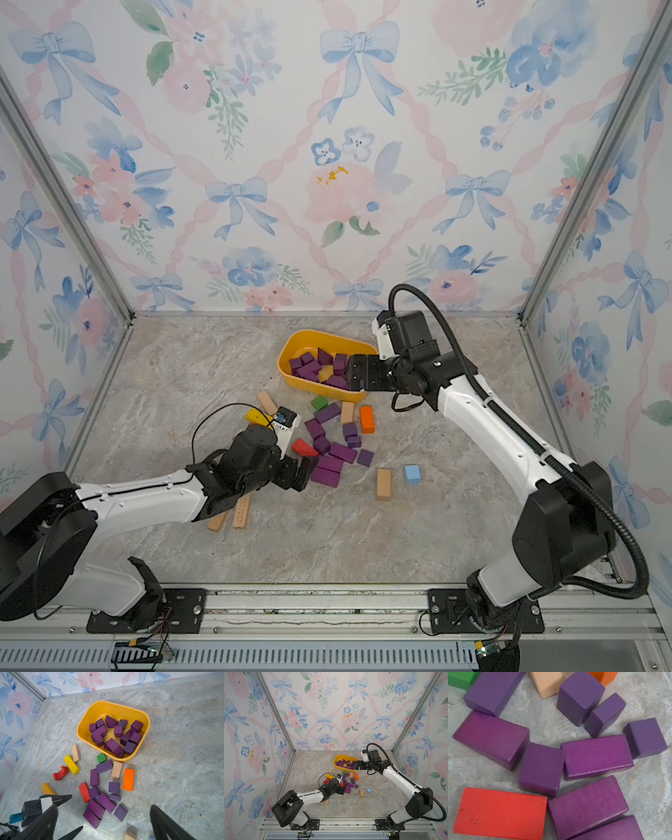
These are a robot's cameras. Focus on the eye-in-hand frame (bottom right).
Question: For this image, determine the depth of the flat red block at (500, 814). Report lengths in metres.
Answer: 0.142 m

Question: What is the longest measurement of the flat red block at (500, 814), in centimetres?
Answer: 6.1 cm

